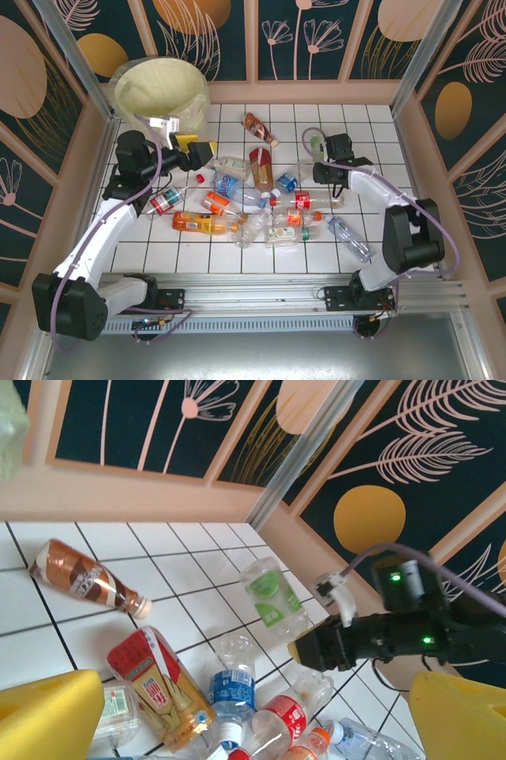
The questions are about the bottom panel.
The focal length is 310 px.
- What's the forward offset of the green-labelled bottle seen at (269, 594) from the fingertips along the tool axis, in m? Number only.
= 0.34
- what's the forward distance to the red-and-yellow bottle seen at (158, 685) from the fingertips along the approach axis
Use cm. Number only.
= 19
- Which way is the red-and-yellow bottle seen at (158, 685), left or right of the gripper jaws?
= left
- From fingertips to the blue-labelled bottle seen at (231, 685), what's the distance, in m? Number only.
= 0.33
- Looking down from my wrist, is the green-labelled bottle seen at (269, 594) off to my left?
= No.
